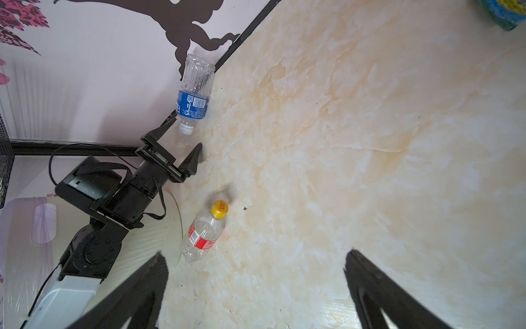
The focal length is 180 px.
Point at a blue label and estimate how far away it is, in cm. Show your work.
Location: (190, 106)
Opposite edges: (188, 117), (193, 96)
Size in pixels = √((193 − 188)² + (117 − 96)²) = 22 px
Actual size ≈ 4.4 cm
Distance = focal length × actual size ÷ size in pixels = 180 × 4.4 ÷ 22 = 36.0 cm
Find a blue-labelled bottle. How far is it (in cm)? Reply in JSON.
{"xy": [198, 77], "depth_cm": 42.6}
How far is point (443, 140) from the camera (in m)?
0.173
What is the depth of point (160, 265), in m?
0.089
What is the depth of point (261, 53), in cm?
33.0
